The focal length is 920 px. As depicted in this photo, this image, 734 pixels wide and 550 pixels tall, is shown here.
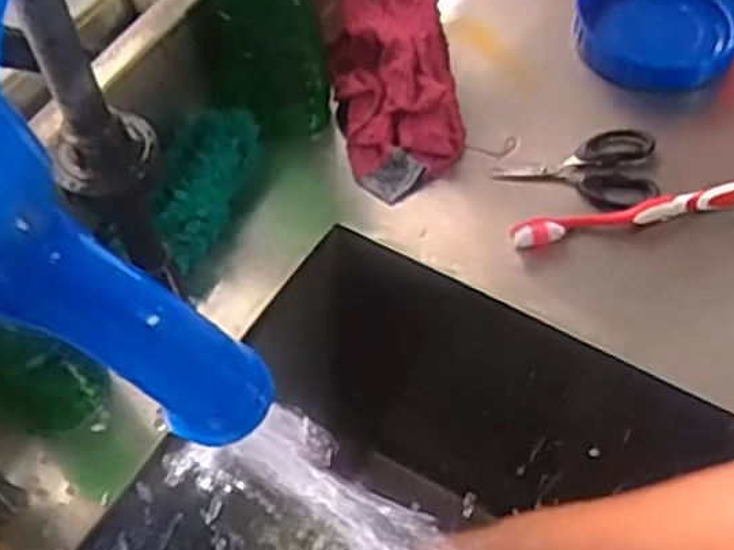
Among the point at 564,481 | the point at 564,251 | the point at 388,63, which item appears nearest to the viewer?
the point at 564,251

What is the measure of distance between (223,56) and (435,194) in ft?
0.54

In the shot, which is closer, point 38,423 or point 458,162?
point 38,423

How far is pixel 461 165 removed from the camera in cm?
63.6

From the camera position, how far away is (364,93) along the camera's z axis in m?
0.64

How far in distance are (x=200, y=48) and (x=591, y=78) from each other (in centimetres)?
27.8

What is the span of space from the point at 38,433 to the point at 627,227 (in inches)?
14.93

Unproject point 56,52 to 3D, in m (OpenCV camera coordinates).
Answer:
(-0.131, -0.094, 0.405)

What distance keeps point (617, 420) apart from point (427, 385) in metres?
0.17

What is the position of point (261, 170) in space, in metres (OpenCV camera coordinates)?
(-0.073, -0.072, 0.651)

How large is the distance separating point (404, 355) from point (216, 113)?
274 millimetres

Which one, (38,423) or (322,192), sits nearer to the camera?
(38,423)

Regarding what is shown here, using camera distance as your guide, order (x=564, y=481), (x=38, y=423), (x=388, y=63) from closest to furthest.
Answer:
(x=38, y=423) < (x=388, y=63) < (x=564, y=481)

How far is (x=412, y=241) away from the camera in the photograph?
1.980ft

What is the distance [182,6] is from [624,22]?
321 mm

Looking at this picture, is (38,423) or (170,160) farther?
(170,160)

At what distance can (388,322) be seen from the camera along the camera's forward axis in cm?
74.6

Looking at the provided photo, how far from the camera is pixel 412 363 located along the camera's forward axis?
79.1 centimetres

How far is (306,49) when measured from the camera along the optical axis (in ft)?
1.96

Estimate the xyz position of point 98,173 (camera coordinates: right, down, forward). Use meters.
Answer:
(-0.126, -0.047, 0.446)

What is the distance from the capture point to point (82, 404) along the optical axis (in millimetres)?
545

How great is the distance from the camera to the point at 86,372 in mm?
546

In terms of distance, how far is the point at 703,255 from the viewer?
57.8 cm
